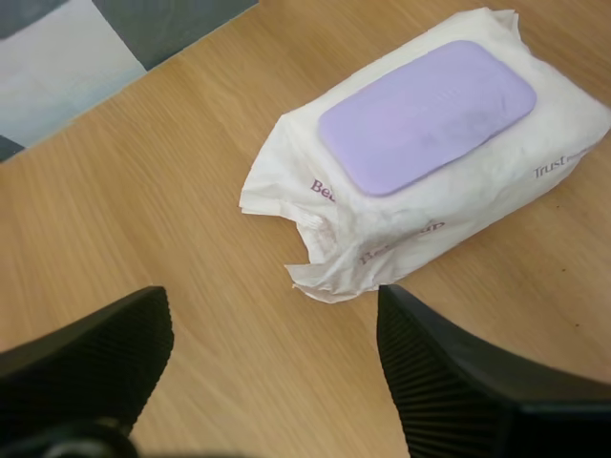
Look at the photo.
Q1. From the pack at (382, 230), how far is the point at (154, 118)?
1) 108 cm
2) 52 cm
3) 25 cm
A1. 3

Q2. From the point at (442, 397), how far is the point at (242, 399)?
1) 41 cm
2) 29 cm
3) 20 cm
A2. 3

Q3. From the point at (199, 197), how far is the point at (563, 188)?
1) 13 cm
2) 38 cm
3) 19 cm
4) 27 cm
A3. 4

